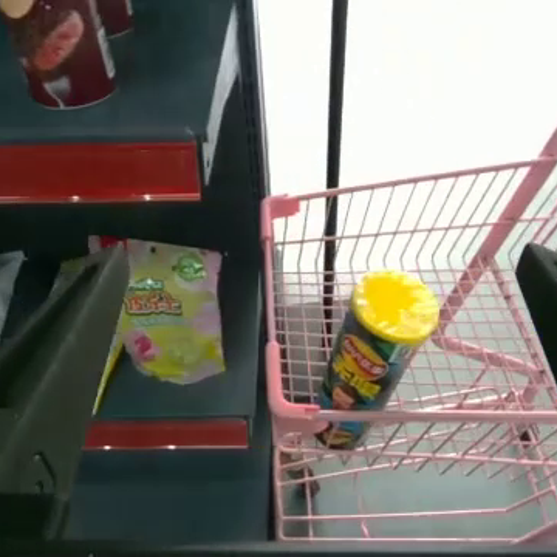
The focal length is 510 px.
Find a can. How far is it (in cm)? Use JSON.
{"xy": [54, 25], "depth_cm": 34.0}
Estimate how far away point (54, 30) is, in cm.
34.3
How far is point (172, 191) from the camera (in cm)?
37.1
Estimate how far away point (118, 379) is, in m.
0.71
